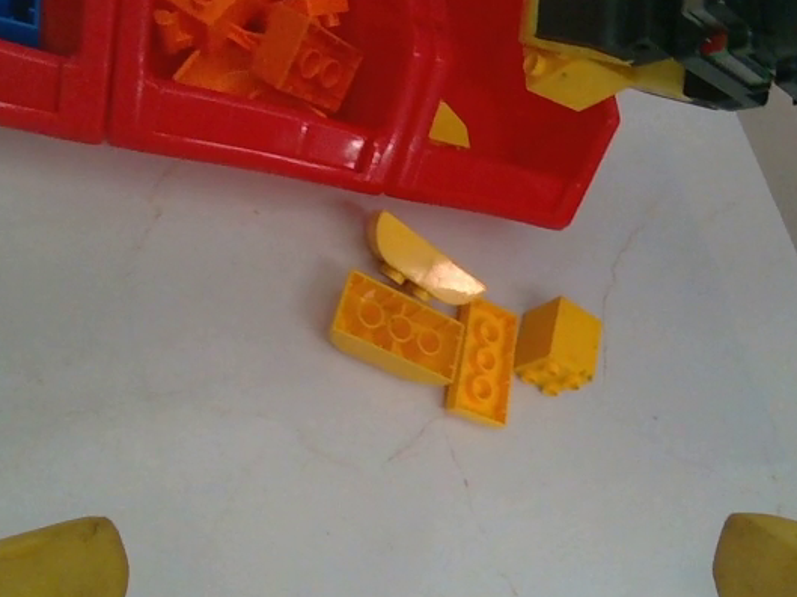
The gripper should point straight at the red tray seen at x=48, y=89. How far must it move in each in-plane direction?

left 5.1 in, up 2.3 in

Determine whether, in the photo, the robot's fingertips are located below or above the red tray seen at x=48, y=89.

below

